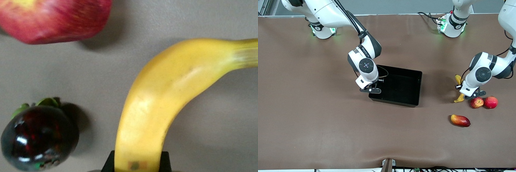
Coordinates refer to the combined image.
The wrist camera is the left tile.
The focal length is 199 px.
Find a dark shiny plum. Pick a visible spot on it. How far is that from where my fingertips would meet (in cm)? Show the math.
Where the fingertips would meet: pixel (139, 169), depth ≈ 16.4 cm
Dark shiny plum: pixel (39, 138), depth ≈ 16.0 cm
Forward = object depth − fingertip depth = 16.0 − 16.4 = -0.4 cm
Right of the fingertips ≈ -8.1 cm
Down from the fingertips ≈ -2.6 cm
Total distance = √(forward² + right² + down²) = √((-0.4)² + (-8.1)² + (-2.6)²) = 8.5 cm
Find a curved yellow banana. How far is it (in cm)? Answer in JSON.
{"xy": [155, 123], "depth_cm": 12.5}
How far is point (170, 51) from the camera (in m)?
0.131
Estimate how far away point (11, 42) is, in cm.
19.4
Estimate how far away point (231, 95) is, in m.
0.157
